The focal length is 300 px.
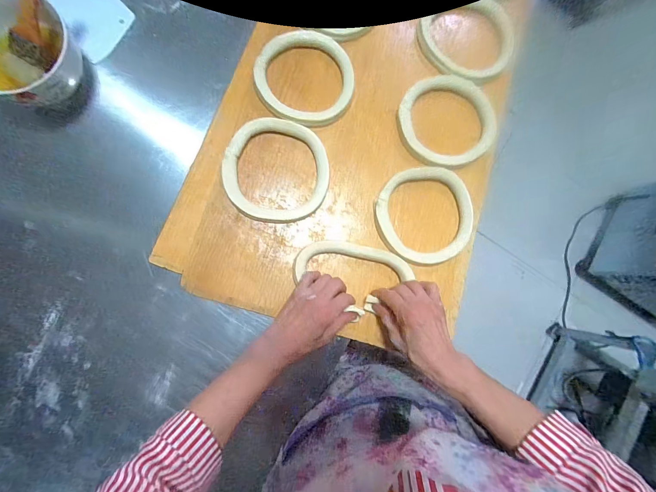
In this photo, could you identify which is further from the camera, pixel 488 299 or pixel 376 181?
pixel 488 299

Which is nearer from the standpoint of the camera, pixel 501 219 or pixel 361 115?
pixel 361 115

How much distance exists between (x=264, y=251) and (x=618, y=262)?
63.50 inches

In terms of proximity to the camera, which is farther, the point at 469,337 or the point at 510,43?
the point at 469,337

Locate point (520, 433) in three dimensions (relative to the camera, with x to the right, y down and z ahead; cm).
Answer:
(19.7, 19.3, 30.5)

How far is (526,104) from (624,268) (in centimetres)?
89.1

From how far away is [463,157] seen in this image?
1.573 ft

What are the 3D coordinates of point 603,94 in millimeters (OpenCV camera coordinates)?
(1210, -667, 1306)

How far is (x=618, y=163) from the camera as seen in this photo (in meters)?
1.267

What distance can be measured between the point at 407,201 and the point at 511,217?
136.8 centimetres

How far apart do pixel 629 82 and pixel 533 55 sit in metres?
0.407

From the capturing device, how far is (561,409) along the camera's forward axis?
1315 millimetres

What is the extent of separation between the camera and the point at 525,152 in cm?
151.1

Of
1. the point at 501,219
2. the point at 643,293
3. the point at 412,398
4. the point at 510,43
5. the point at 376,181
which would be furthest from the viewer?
the point at 501,219

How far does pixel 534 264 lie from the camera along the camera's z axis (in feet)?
4.795

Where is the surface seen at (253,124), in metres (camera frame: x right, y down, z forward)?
(-0.114, -0.185, 0.455)

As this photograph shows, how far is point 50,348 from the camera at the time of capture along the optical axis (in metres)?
0.420

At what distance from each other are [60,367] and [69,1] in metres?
0.569

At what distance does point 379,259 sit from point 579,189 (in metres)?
1.481

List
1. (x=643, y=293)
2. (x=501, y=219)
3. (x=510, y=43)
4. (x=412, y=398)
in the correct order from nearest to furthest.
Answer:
(x=412, y=398), (x=510, y=43), (x=643, y=293), (x=501, y=219)

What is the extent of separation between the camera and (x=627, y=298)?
1.294 meters

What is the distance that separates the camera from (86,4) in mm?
483

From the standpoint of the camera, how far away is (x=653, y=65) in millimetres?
1137
